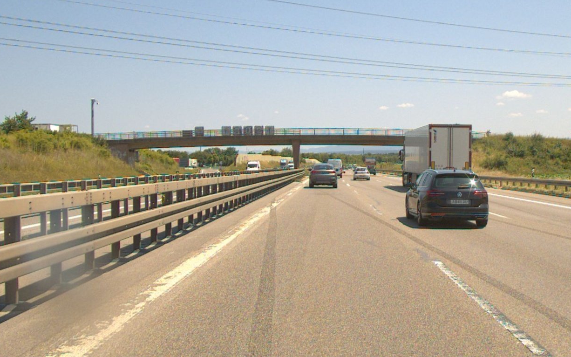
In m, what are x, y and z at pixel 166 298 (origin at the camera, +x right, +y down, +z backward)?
(-1.35, 1.30, -8.75)

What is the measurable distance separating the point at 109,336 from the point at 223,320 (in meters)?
1.18

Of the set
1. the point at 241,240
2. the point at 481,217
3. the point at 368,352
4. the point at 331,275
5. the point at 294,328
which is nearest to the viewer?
the point at 368,352

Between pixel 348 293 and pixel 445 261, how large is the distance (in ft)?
11.2

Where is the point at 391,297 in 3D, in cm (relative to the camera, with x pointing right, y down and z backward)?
(125, 133, -880)

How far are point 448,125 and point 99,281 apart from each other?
118 feet

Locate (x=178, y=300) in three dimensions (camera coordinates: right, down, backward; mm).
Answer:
(-1178, 1294, -8486)

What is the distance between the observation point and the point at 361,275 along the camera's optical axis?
1051 cm

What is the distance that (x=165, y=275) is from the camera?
34.2 feet

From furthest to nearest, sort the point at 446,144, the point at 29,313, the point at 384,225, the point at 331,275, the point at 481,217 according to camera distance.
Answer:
the point at 446,144, the point at 384,225, the point at 481,217, the point at 331,275, the point at 29,313

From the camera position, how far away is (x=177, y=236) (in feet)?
53.0

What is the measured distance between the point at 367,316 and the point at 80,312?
118 inches

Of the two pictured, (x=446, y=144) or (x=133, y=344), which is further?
(x=446, y=144)

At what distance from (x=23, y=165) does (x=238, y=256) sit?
68.2 meters

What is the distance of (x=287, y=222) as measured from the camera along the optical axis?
19.8 metres

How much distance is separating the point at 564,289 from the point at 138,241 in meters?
7.55

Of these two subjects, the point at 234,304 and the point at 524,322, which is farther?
the point at 234,304

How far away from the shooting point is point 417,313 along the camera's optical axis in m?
7.59

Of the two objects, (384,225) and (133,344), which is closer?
(133,344)

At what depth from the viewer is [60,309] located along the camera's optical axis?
26.9 ft

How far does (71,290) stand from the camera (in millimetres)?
9367

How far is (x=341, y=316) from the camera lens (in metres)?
7.67

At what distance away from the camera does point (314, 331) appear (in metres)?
6.99
